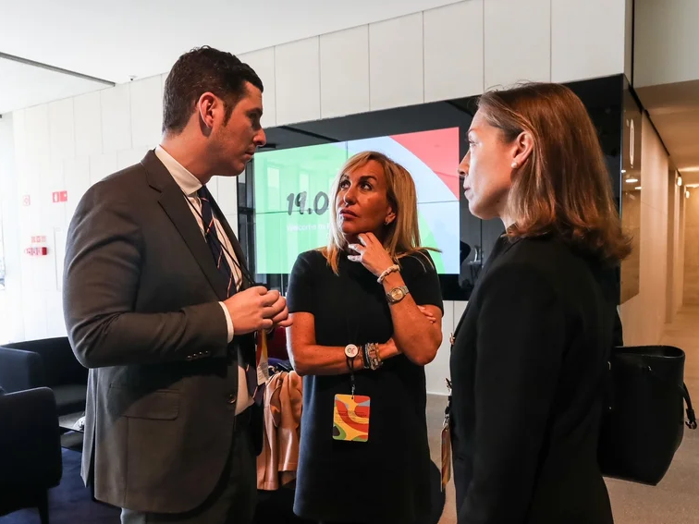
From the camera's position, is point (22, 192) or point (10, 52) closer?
point (10, 52)

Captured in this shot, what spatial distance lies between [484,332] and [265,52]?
5123 mm

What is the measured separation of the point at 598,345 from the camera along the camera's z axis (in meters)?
0.98

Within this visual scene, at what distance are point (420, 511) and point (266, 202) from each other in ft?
13.9

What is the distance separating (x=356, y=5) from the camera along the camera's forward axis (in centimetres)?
445

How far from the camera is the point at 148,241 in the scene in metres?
1.12

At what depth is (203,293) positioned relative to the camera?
118 centimetres

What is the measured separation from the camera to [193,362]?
1.17m

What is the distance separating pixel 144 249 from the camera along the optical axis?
1.12 metres

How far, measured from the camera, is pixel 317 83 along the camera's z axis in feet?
16.9

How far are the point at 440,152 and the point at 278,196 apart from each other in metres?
1.69

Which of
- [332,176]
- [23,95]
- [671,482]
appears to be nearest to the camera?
[671,482]

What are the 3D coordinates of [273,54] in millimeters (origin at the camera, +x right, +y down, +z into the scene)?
(-754, -2037, 5386)

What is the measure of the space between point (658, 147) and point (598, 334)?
7.13 meters

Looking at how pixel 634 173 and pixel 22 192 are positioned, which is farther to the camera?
pixel 22 192

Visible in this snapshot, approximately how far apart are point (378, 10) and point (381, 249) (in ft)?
11.7

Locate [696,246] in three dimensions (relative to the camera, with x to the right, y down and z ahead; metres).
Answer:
(8.44, -0.38, 14.08)

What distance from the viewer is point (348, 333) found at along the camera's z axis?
1653 millimetres

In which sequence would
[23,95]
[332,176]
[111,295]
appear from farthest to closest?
[23,95] → [332,176] → [111,295]

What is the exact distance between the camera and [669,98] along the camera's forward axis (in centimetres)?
494

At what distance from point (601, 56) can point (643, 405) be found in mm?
3617

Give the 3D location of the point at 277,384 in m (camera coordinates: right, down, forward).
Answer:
(-0.33, 0.56, 2.49)

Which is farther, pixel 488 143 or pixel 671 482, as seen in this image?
pixel 671 482
